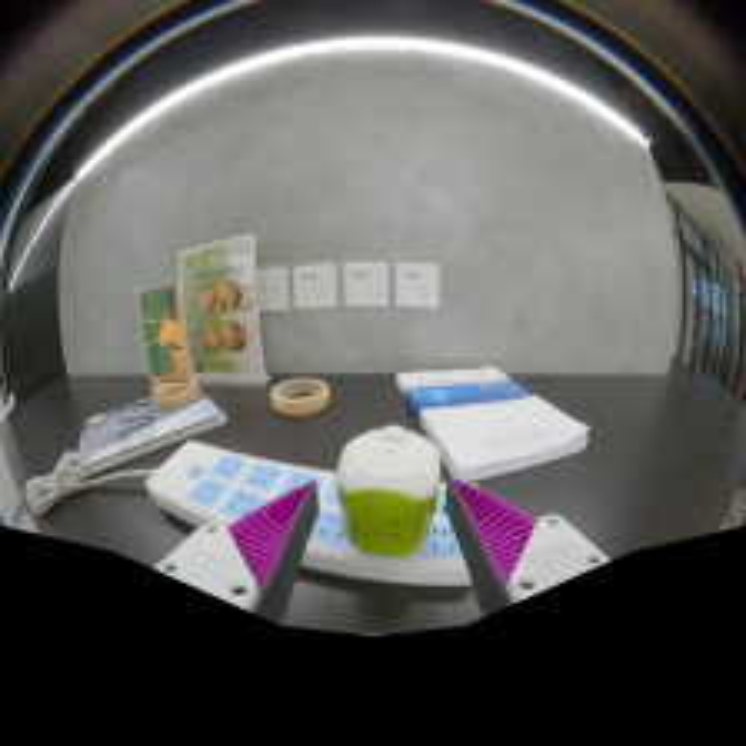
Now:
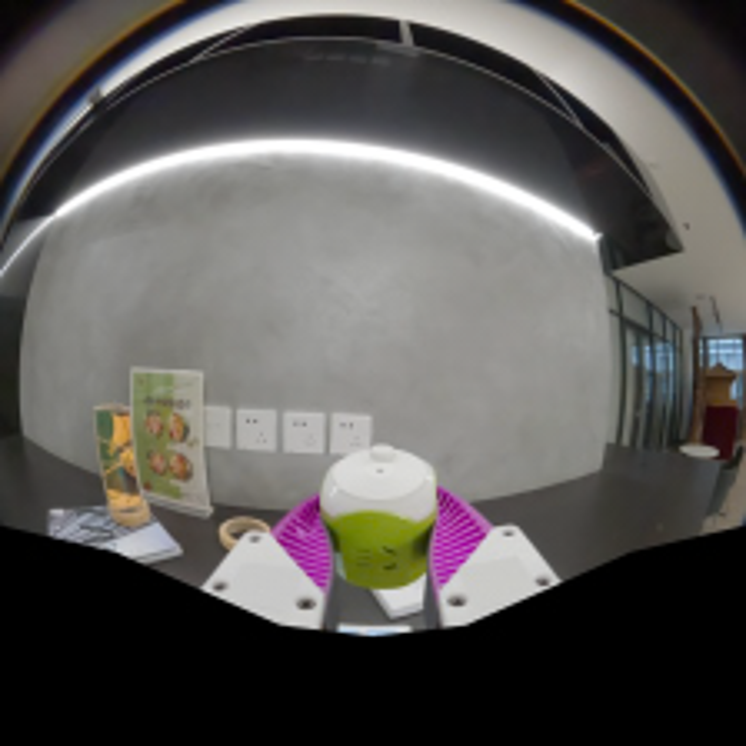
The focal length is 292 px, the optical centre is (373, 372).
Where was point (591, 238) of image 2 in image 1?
[641, 141]
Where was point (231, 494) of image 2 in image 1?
[289, 360]
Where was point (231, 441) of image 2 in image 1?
[288, 302]
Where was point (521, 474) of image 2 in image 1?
[593, 353]
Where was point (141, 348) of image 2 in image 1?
[190, 233]
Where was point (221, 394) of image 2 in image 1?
[276, 257]
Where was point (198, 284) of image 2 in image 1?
[245, 163]
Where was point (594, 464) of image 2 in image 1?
[662, 367]
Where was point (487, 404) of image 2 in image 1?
[559, 267]
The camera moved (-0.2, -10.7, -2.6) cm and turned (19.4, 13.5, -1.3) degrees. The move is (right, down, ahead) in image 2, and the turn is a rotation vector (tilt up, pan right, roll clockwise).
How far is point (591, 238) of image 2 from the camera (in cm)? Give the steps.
Same point in image 1: (641, 141)
Lens distortion: too large to triangulate
Estimated depth ≈ 84.7 cm
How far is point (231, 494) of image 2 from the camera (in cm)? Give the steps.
Same point in image 1: (289, 360)
Lens distortion: too large to triangulate
Estimated depth ≈ 56.0 cm
